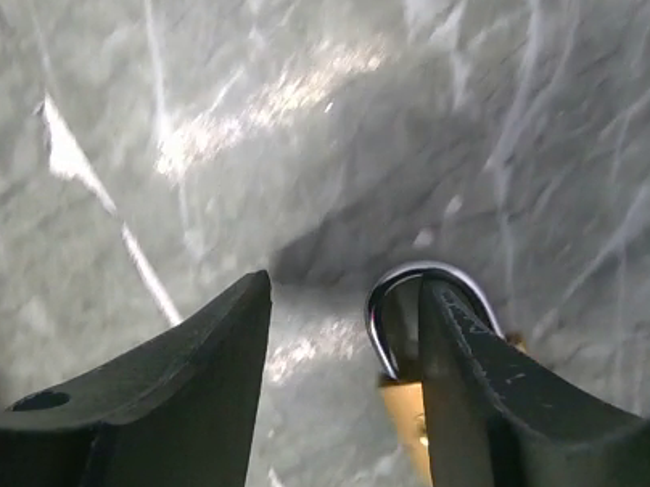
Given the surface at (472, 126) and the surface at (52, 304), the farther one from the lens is the surface at (52, 304).
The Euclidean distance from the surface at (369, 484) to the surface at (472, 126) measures 10.2 cm.
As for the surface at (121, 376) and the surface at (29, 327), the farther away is the surface at (29, 327).
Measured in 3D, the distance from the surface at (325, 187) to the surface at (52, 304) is 8.5 cm.
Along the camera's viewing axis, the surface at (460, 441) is 8.5 cm out.
